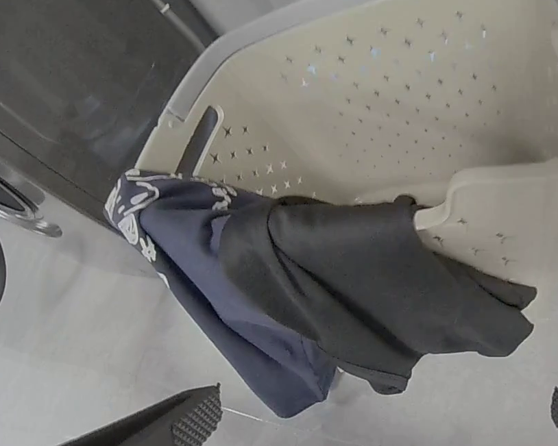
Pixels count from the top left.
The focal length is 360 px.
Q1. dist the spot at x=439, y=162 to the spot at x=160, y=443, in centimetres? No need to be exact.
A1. Approx. 51cm.

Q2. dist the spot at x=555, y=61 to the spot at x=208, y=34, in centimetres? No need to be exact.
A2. Approx. 72cm.

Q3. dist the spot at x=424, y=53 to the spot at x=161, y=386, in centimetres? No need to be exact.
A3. Approx. 74cm.

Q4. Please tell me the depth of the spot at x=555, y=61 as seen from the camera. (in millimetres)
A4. Approx. 207mm.

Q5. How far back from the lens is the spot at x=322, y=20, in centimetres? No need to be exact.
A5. Approx. 34cm.

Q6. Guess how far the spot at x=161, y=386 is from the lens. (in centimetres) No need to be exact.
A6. Approx. 70cm.

